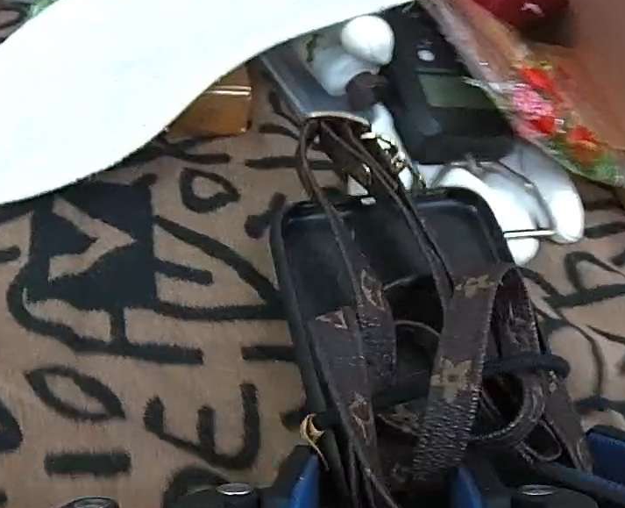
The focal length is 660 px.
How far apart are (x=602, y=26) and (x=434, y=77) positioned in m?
0.111

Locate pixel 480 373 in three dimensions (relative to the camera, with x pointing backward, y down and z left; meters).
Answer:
(-0.131, 0.025, -0.035)

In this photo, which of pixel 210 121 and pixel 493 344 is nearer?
pixel 493 344

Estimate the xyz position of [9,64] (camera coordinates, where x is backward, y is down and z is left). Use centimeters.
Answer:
(-22.1, -7.2, 11.5)

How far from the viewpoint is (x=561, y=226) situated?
243 mm

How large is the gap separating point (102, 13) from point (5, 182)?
7.2 cm

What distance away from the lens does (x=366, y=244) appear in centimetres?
17.3

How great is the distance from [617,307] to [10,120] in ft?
0.769

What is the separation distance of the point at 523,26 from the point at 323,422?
0.259 meters

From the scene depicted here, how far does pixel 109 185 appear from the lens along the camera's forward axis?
0.746 ft

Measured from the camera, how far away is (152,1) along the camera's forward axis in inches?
8.99

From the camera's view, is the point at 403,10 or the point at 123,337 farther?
the point at 403,10

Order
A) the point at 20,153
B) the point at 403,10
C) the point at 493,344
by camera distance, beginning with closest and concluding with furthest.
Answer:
the point at 493,344
the point at 20,153
the point at 403,10

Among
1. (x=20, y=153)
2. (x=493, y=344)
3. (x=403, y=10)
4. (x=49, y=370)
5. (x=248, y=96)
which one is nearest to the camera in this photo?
(x=493, y=344)

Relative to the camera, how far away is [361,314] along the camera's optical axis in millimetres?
150

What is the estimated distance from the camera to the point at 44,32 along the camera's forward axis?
224 millimetres

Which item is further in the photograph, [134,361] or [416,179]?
[416,179]

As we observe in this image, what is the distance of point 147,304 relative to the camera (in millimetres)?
198

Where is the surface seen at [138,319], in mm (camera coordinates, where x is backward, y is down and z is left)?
(-194, 19, 53)

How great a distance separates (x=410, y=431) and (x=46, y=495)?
0.313ft

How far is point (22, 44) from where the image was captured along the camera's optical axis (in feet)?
0.731

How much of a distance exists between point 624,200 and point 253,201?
17.4cm

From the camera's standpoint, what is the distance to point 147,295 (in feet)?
0.657
